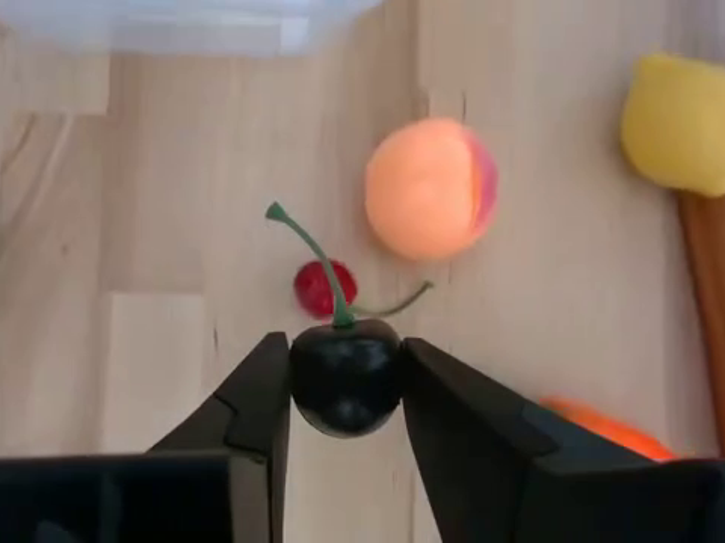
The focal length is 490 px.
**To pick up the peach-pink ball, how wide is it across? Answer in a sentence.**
I'd put it at 1.9 inches.

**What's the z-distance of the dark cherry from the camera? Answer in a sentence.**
The dark cherry sits about 4.0 inches away.

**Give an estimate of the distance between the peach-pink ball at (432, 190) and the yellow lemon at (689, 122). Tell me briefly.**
roughly 4.1 inches

